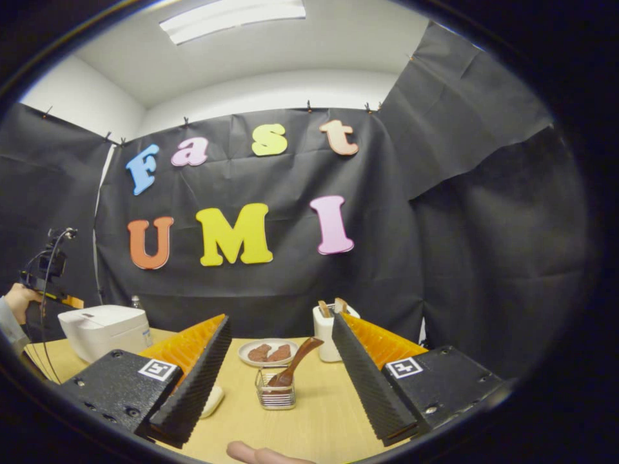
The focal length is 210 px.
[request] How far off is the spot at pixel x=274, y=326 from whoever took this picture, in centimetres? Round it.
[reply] roughly 83 centimetres
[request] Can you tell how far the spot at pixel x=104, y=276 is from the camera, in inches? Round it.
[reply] roughly 27 inches
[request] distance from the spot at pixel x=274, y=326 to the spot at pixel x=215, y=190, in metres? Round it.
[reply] roughly 0.79 metres
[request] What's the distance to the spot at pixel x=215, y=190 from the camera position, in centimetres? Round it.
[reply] roughly 93 centimetres
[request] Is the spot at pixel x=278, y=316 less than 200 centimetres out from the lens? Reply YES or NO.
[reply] YES
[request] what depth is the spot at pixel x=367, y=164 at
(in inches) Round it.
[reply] roughly 39 inches
